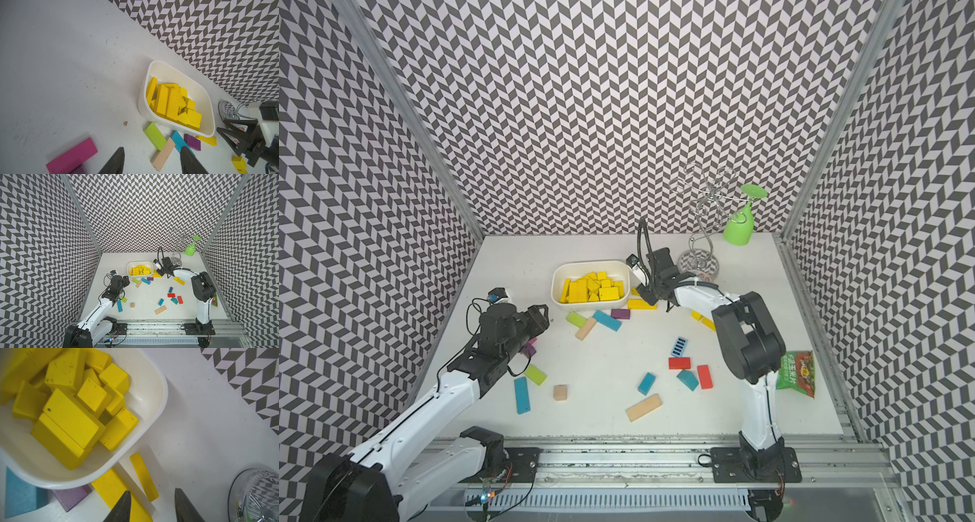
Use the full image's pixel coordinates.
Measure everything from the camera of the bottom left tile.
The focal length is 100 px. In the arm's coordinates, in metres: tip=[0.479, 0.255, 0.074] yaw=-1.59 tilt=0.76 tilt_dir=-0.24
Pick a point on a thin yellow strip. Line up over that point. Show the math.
Thin yellow strip: at (143, 476)
Going straight down, the gripper lands at: (142, 486)
Offset right in the image ≈ 0.002 m
Offset up in the image ≈ 0.013 m
Image right, in the arm's axes = (cos(yaw), sin(yaw)) = (cos(-1.59), sin(-1.59)) = (-0.019, -1.000)
Image up, in the arm's axes = (-sin(yaw), cos(yaw)) = (1.000, -0.019)
Move = offset right · image right + offset up · image up = 0.002 · (-0.019, -1.000) + 0.013 · (1.000, -0.019) = (0.013, -0.002) m
New position = tip + move = (0.479, 0.255) + (0.013, -0.002) = (0.492, 0.253) m
Distance to move = √(0.013² + (-0.002)²) = 0.013 m
Lined up before the move (within 0.02 m)? 0.013 < 0.02, so yes
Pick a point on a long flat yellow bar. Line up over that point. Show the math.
Long flat yellow bar: at (111, 486)
Going straight down, the gripper lands at: (142, 486)
Offset right in the image ≈ -0.042 m
Offset up in the image ≈ -0.001 m
Image right, in the arm's axes = (cos(yaw), sin(yaw)) = (cos(-1.59), sin(-1.59)) = (-0.019, -1.000)
Image up, in the arm's axes = (-sin(yaw), cos(yaw)) = (1.000, -0.019)
Move = offset right · image right + offset up · image up = -0.042 · (-0.019, -1.000) + (-0.001) · (1.000, -0.019) = (0.000, 0.042) m
New position = tip + move = (0.479, 0.255) + (0.000, 0.042) = (0.479, 0.297) m
Distance to move = √(0.000² + 0.042²) = 0.042 m
Lined up before the move (within 0.02 m)? 0.042 ≥ 0.02, so no
